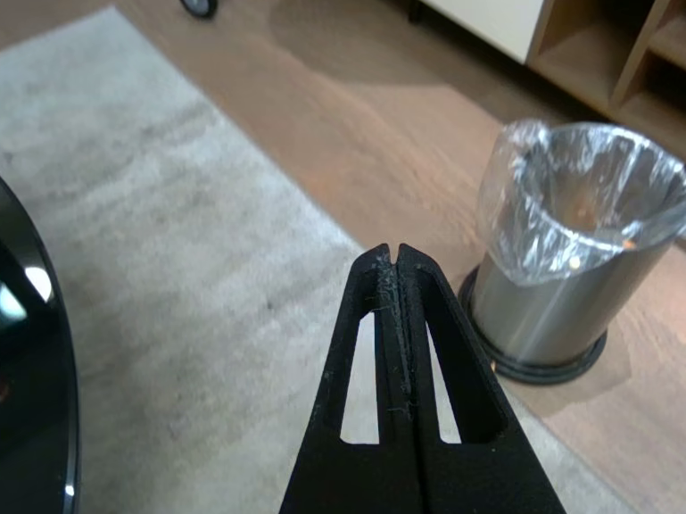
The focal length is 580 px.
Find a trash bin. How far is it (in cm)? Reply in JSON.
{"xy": [590, 201], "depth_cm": 73.4}
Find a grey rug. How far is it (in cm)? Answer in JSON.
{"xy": [202, 257], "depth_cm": 99.4}
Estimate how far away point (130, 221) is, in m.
1.035
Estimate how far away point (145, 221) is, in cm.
103.5
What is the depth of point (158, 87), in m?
1.242
